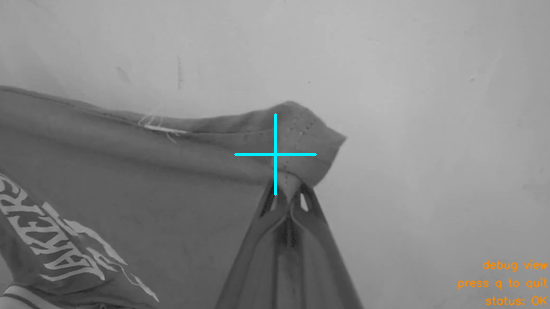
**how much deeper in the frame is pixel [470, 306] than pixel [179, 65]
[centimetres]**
3.7 centimeters behind.

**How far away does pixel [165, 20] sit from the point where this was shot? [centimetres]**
Pixel [165, 20] sits about 23.5 centimeters away.

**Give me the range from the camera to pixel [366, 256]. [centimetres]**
The camera is 28.3 centimeters from pixel [366, 256].

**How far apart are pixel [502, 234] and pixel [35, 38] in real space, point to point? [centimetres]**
47.9 centimeters or so.

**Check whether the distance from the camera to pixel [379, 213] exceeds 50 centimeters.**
no

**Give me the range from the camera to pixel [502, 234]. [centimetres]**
Maybe 22.1 centimeters.

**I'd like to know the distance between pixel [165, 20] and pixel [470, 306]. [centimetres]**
Straight line: 44.2 centimeters.

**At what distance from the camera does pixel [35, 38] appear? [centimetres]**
It's roughly 25.0 centimeters from the lens.

